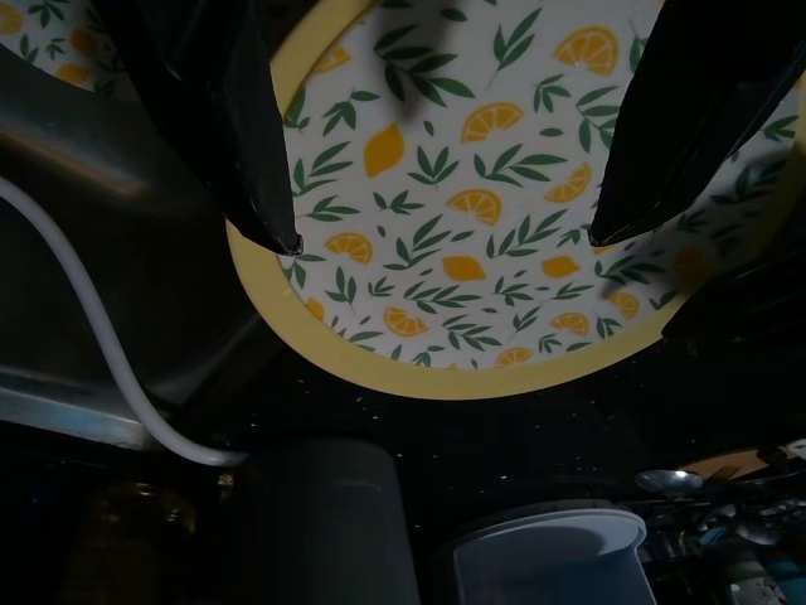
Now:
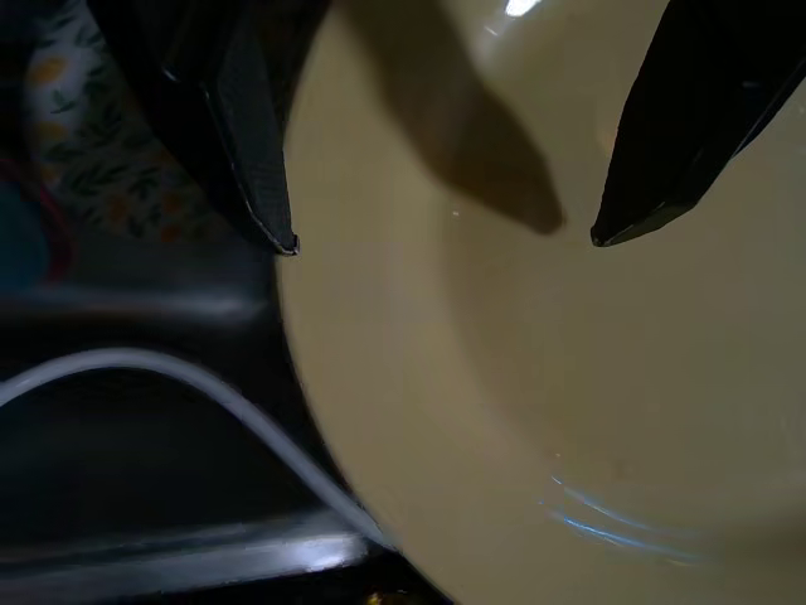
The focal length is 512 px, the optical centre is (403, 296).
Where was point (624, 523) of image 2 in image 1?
out of view
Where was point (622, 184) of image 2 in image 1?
on the gripper
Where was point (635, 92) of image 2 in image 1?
on the gripper
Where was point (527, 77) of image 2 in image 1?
out of view
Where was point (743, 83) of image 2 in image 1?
on the gripper
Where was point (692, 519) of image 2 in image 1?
out of view
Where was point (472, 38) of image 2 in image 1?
out of view
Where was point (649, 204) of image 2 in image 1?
on the gripper
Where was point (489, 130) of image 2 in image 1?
out of view
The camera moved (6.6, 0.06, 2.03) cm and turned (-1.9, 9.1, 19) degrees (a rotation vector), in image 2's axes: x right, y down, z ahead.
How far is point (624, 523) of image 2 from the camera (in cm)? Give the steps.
Match in image 1: out of view, so can't triangulate
Depth ≈ 12.4 cm
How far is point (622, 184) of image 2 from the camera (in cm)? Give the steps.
Match in image 1: it moves with the camera, so can't triangulate
Depth ≈ 9.8 cm
